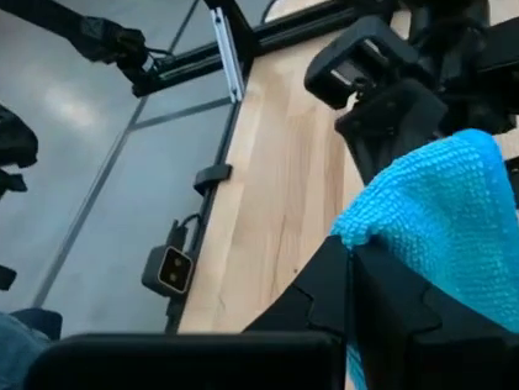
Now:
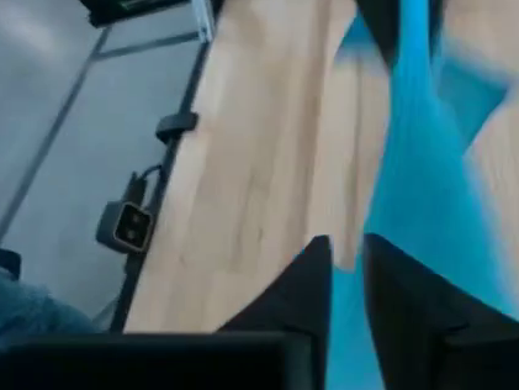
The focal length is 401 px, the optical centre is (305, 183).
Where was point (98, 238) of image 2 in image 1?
[143, 282]
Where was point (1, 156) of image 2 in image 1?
[45, 223]
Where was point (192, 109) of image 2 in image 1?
[227, 161]
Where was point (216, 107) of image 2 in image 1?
[248, 158]
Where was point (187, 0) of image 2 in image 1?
[219, 67]
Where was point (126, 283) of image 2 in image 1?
[168, 325]
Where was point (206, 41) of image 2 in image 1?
[236, 101]
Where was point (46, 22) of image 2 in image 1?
[88, 100]
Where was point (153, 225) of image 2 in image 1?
[193, 269]
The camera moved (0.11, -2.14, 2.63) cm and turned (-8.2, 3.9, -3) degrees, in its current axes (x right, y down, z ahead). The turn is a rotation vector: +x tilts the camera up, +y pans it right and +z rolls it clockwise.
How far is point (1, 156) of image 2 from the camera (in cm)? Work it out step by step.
Match in image 1: (45, 223)
Lens distortion: small
Without the rotation = (45, 223) rotated by (8.2, -3.9, 3) degrees = (5, 151)
Disparity in y = 151 - 156 = -5 px, too small to triangulate
Estimated depth: about 216.4 cm
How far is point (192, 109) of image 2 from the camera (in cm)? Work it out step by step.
Match in image 1: (227, 161)
Lens distortion: small
Without the rotation = (227, 161) rotated by (8.2, -3.9, 3) degrees = (199, 97)
Disparity in y = 97 - 109 = -12 px
Pixels from centre = 97 - 183 = -86 px
Depth = (focal length * move down - pixels from centre * move ahead) / disparity = (401 * (-2.14) - (-86) * 2.63) / (-12) = (-858.14 - (-226.18)) / (-12) = -631.96 / (-12) = 52.7 cm
